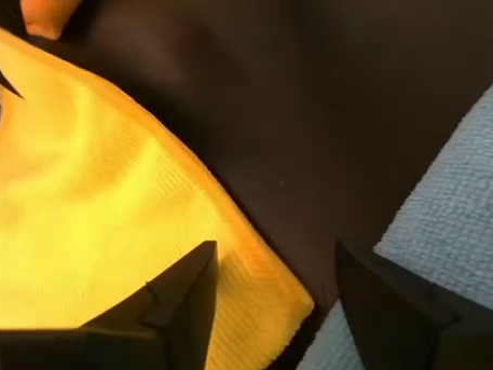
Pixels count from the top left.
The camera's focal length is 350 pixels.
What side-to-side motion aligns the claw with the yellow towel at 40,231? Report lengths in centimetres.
left 10.2
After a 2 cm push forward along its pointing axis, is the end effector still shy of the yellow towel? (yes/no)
Yes
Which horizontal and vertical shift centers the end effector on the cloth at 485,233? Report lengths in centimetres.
right 4.7; up 1.9
